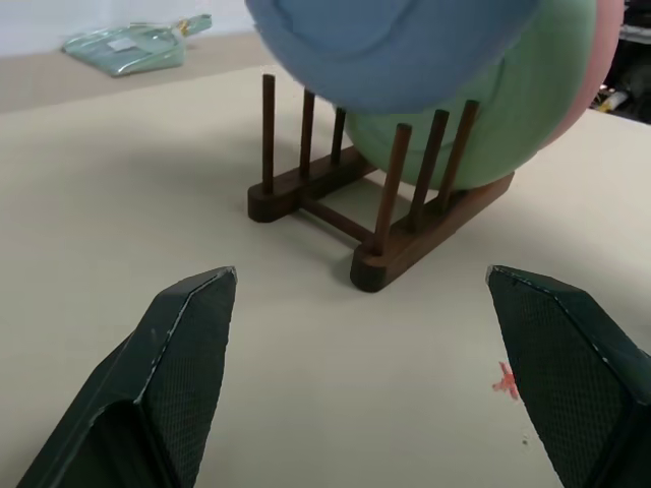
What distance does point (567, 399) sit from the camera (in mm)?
70

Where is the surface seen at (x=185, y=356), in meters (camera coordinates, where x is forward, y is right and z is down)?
(0.069, -0.024, 0.019)

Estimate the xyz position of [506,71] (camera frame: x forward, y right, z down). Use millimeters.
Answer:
(230, 104, -101)

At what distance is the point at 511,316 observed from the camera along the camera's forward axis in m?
0.09

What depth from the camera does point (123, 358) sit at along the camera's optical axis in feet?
0.20

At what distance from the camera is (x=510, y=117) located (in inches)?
9.65

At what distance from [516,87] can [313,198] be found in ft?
0.51

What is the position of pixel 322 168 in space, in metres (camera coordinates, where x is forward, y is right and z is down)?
(0.325, -0.002, -0.063)

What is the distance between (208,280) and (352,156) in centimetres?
27.6

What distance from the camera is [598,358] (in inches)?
2.48

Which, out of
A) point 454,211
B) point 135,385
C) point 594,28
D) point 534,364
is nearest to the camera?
point 135,385

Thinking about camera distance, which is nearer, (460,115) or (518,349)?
(518,349)

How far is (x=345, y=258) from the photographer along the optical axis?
0.849ft

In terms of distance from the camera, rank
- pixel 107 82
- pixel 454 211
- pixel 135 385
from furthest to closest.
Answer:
pixel 107 82
pixel 454 211
pixel 135 385

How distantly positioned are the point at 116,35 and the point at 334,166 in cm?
45.4

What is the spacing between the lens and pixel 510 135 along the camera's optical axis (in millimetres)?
253

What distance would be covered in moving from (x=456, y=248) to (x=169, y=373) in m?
0.24

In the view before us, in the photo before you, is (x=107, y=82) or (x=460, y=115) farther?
(x=107, y=82)

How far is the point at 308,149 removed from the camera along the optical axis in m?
0.30

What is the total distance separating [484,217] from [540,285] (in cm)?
25.2

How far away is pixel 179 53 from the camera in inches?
22.00

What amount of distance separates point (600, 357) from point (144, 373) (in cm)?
7.0

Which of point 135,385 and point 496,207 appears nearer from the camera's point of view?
point 135,385
